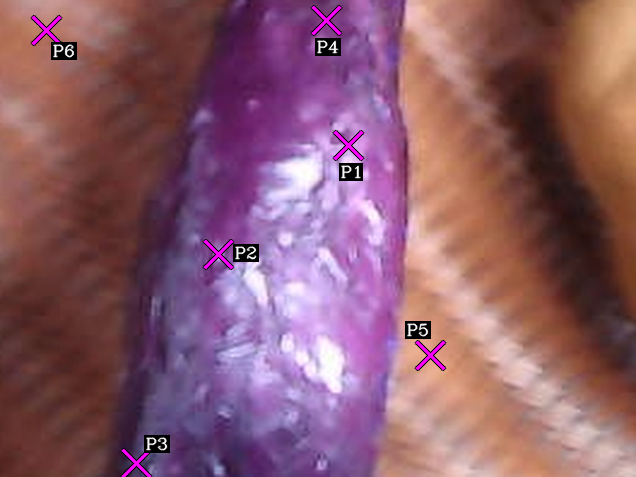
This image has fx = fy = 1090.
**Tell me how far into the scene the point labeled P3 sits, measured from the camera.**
11.2 centimetres

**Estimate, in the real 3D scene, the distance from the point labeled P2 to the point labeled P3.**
2.4 centimetres

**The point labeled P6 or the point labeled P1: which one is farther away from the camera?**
The point labeled P6

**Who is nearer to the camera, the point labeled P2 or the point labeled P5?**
The point labeled P2

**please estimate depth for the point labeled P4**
13.1 centimetres

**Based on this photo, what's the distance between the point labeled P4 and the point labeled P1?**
1.8 centimetres

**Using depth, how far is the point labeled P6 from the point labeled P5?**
8.3 centimetres

